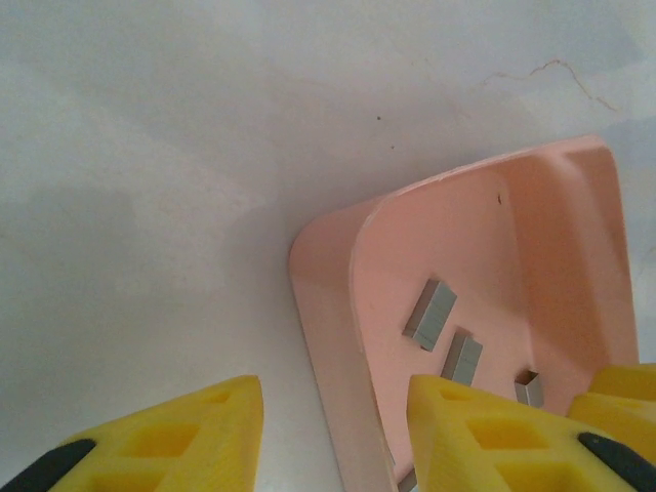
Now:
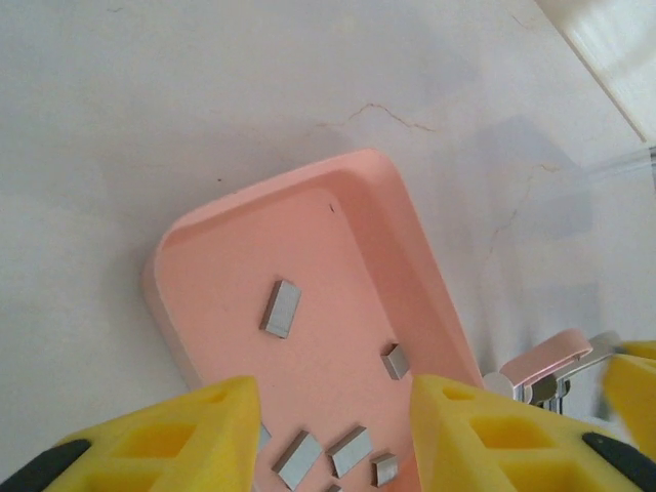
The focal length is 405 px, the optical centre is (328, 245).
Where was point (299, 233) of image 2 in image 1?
[462, 219]
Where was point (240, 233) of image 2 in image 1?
[400, 209]
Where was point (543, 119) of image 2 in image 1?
out of view
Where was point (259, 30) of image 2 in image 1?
out of view
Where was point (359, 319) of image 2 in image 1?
[503, 336]
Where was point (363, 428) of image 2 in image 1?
hidden
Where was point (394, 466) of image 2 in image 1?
out of view
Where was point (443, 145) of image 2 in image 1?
[619, 129]
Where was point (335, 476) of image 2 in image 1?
out of view
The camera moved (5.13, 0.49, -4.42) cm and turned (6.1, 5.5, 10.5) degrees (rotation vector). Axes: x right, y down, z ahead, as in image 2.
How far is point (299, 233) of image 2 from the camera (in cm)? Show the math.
In image 1: (462, 219)
Lens distortion: small
Corrected for the turn = (462, 219) rotated by (-6.1, -5.5, -10.5) degrees = (417, 242)
Disparity in x = 417 − 299 = 118 px
Pixels from centre = 417 − 328 = 89 px
Depth = (focal length × move right − pixels from centre × move ahead) / disparity = (405 × 5.13 − 89 × (-4.42)) / 118 = (2077.65 − (-393.38)) / 118 = 2471.03 / 118 = 20.9 cm
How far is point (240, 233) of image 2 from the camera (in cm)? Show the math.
In image 1: (400, 209)
Lens distortion: small
Corrected for the turn = (400, 209) rotated by (-6.1, -5.5, -10.5) degrees = (357, 243)
Disparity in x = 357 − 240 = 117 px
Pixels from centre = 357 − 328 = 29 px
Depth = (focal length × move right − pixels from centre × move ahead) / disparity = (405 × 5.13 − 29 × (-4.42)) / 117 = (2077.65 − (-128.18)) / 117 = 2205.83 / 117 = 18.9 cm
